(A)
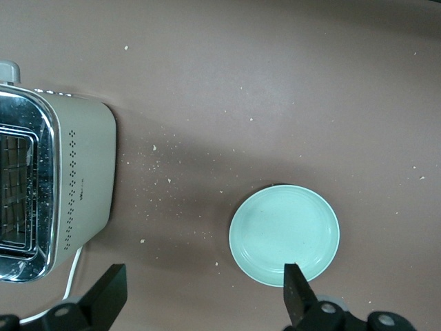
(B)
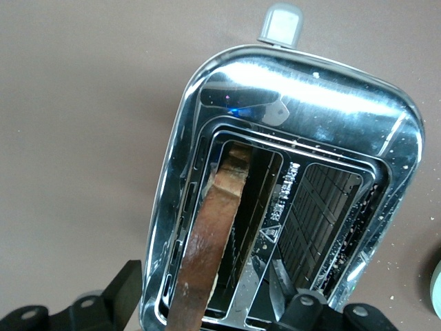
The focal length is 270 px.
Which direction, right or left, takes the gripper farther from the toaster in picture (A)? right
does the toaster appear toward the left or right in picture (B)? right
